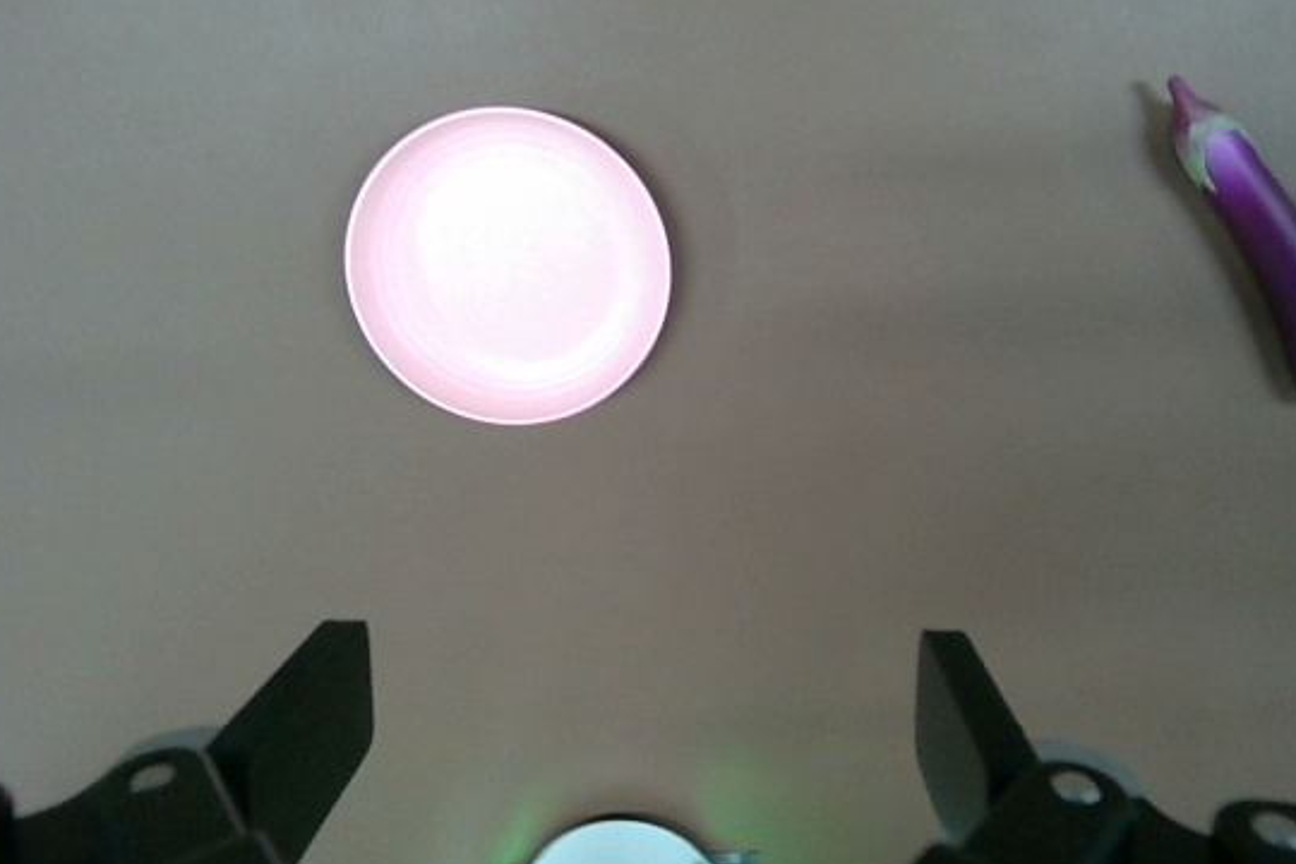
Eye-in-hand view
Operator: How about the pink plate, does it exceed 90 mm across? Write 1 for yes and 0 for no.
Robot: 1
